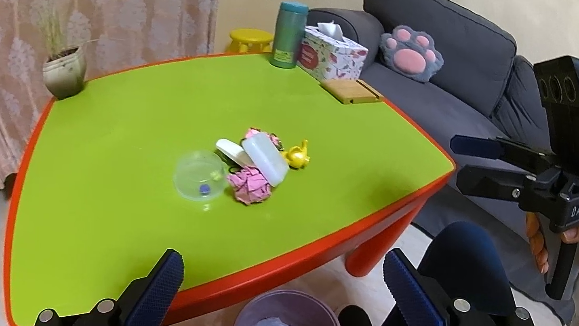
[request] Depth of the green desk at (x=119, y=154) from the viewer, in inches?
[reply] 10.6 in
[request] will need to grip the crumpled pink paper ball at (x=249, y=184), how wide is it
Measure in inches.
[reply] 1.4 in
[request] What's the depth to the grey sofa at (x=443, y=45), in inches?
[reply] 30.9 in
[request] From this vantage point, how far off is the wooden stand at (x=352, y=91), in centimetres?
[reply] 47.7 cm
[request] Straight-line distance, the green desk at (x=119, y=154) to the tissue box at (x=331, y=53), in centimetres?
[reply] 42.8 cm
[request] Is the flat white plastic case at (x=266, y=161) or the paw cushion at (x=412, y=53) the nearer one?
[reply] the flat white plastic case
